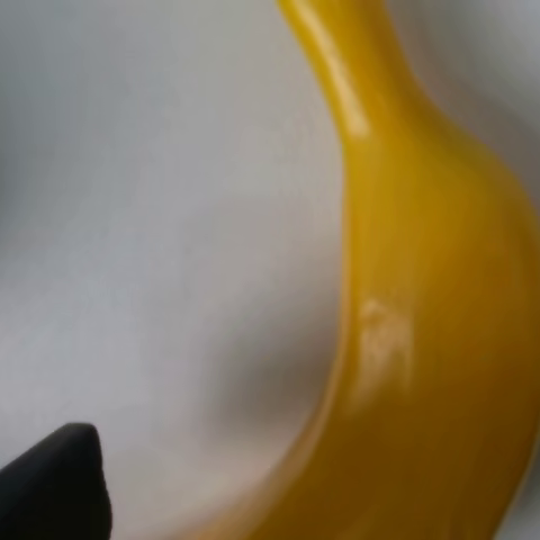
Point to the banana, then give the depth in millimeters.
(x=456, y=338), 112mm

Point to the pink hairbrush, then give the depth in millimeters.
can't see any pink hairbrush

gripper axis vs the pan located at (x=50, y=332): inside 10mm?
not in the image

